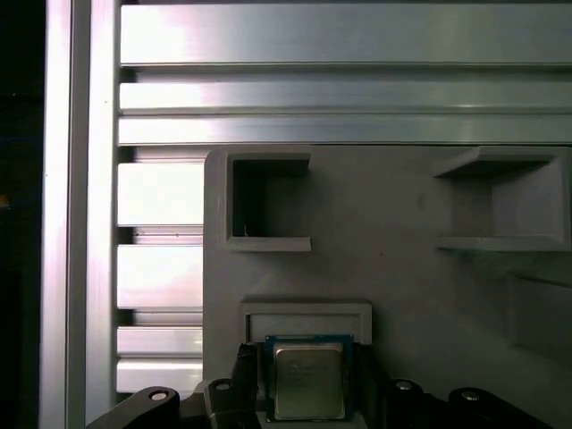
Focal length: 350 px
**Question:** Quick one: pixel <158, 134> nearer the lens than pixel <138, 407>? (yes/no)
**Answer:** No.

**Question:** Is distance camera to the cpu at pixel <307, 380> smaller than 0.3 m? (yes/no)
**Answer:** Yes.

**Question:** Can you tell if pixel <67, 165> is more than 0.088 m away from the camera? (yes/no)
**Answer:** Yes.

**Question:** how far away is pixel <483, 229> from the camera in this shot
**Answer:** 0.165 m.

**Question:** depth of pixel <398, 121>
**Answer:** 0.174 m.

